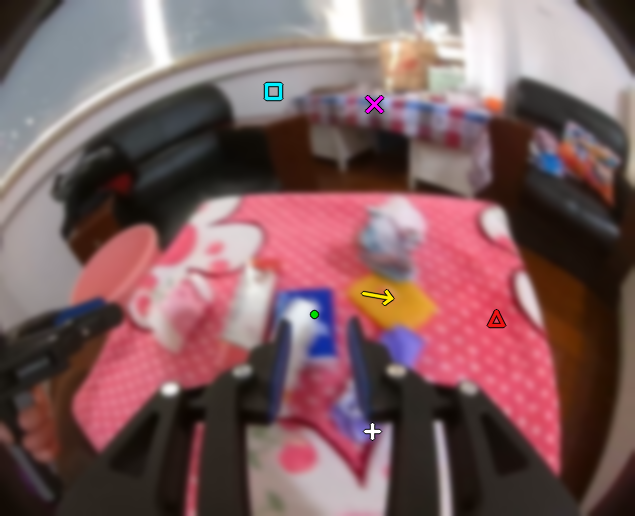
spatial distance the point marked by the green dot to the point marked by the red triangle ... 18.4 centimetres
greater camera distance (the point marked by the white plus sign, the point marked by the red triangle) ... The point marked by the red triangle
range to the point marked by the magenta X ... 107.4 centimetres
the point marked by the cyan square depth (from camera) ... 135.1 centimetres
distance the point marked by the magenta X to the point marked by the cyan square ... 74.2 centimetres
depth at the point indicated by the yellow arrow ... 22.5 centimetres
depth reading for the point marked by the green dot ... 18.6 centimetres
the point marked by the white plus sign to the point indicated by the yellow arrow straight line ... 12.4 centimetres
